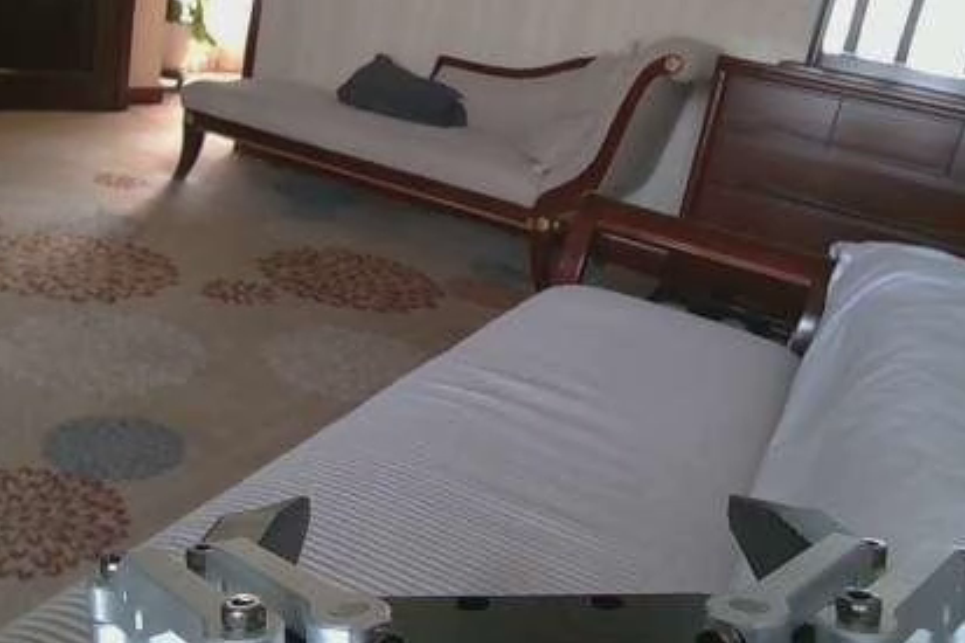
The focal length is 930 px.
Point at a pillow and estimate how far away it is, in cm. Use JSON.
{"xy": [382, 87], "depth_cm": 341.1}
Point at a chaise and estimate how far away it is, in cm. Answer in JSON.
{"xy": [552, 134], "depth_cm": 301.5}
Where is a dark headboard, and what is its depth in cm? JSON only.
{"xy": [811, 157], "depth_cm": 280.9}
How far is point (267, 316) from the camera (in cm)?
232.4
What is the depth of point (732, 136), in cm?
289.4
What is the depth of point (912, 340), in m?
1.02
